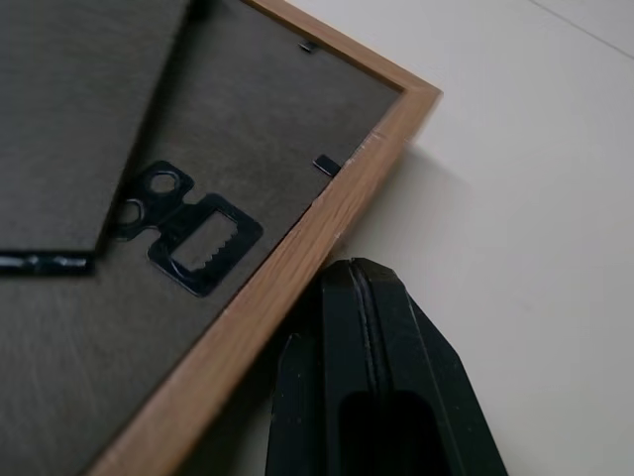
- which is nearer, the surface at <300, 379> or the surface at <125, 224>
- the surface at <300, 379>
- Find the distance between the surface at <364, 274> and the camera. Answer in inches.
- 2.9 inches
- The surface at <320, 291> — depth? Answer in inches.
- 2.8 inches
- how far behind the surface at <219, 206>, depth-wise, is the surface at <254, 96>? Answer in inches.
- 0.8 inches
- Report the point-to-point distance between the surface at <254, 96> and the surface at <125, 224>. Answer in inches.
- 2.0 inches
